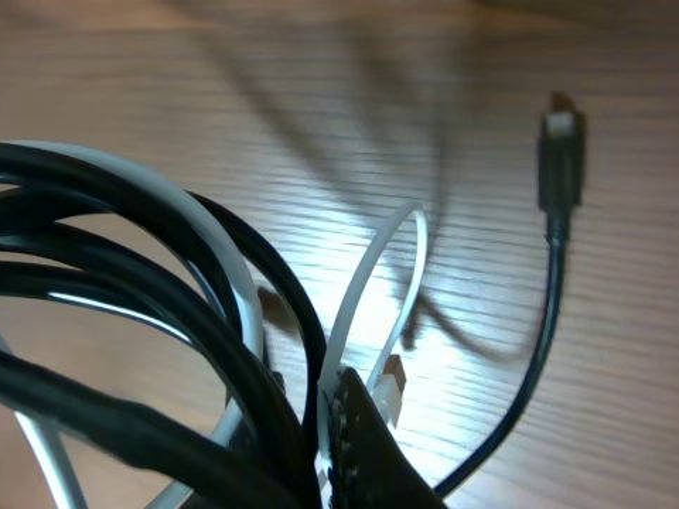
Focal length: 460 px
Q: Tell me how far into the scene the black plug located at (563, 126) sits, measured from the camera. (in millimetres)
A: 126
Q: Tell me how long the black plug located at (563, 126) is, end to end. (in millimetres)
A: 43
